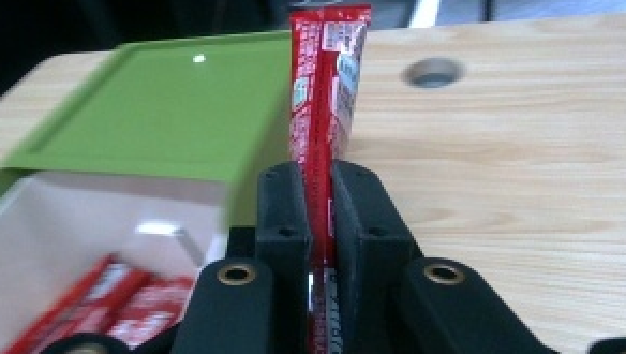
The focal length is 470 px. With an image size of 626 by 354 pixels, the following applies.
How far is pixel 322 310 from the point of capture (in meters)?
0.089

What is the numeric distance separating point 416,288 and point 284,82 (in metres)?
0.169

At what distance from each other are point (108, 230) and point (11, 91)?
1.619ft

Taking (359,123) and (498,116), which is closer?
(498,116)

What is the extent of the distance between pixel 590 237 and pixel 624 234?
1.7cm

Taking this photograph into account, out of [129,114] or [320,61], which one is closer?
[320,61]

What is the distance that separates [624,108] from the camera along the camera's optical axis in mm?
352

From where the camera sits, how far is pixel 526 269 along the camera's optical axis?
0.274 meters

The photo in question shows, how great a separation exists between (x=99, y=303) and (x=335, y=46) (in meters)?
0.204

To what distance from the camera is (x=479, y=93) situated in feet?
1.304

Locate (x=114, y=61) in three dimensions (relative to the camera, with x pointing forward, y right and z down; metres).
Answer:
(0.288, -0.127, -0.074)

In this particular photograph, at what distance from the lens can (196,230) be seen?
229mm

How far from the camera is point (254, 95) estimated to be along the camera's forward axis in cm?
22.8

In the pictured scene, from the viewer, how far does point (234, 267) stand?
0.243 ft

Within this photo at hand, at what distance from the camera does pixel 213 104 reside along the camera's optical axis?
0.754 ft

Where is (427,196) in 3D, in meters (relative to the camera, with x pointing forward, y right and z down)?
(0.327, 0.077, 0.013)

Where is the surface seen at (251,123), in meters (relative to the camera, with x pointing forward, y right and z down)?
(0.204, -0.027, -0.024)

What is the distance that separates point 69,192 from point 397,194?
21.2 cm

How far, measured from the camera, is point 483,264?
28.1cm

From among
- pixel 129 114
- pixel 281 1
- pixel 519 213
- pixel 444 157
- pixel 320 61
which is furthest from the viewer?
pixel 281 1

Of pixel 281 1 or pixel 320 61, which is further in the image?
pixel 281 1

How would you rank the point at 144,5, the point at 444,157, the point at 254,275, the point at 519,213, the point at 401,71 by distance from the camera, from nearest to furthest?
1. the point at 254,275
2. the point at 519,213
3. the point at 444,157
4. the point at 401,71
5. the point at 144,5

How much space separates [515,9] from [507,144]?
973 millimetres
